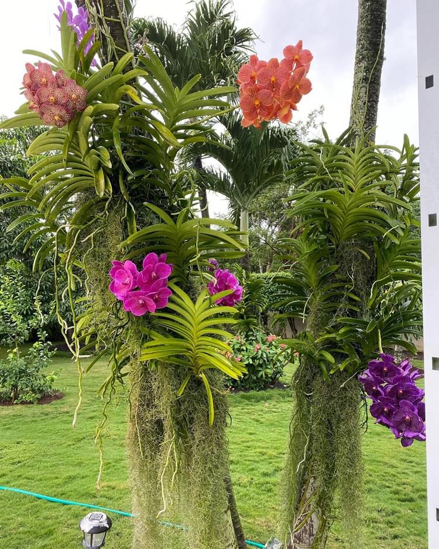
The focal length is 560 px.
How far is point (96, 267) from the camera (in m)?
1.49
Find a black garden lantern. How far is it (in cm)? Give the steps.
Pixel: (95, 529)
Edges: (90, 548), (99, 513)
Span in the image = √((99 − 90)² + (548 − 513)²) = 36 px
Physical span ≈ 12.9 cm
Depth = focal length × physical span ÷ span in the image = 560 × 12.9 ÷ 36 = 200.7 cm
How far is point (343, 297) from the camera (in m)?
1.81
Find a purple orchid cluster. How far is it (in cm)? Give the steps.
Pixel: (396, 397)
Edges: (380, 354), (414, 439)
Span in the image = √((414 − 380)² + (439 − 354)²) = 92 px
Physical span ≈ 28.0 cm
Depth = focal length × physical span ÷ span in the image = 560 × 28.0 ÷ 92 = 170.4 cm
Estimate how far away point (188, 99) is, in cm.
137.4
